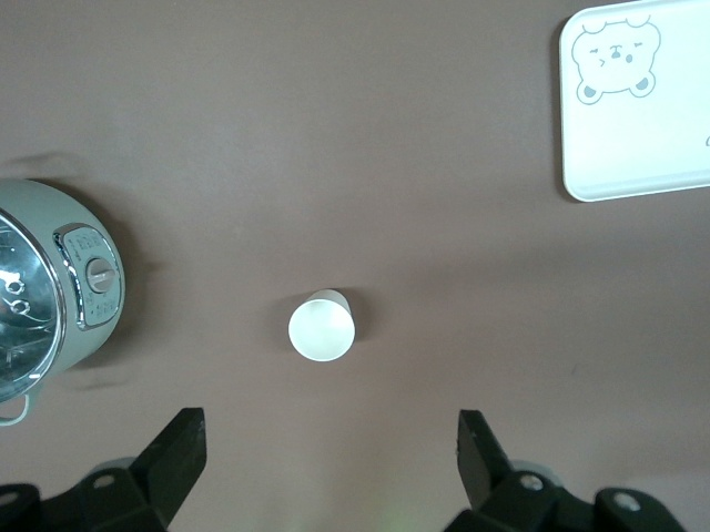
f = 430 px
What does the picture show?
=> A black gripper is over a plain greyish surface with a small white cylindrical object, a pale appliance with a dial and a clear lid, and a white tray with a bear drawing.
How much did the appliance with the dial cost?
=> Can't tell from the photo
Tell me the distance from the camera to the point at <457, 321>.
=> 58.4cm.
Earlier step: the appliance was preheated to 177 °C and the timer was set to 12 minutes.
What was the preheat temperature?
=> The preheat temperature was 177 °C.
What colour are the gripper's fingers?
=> Black
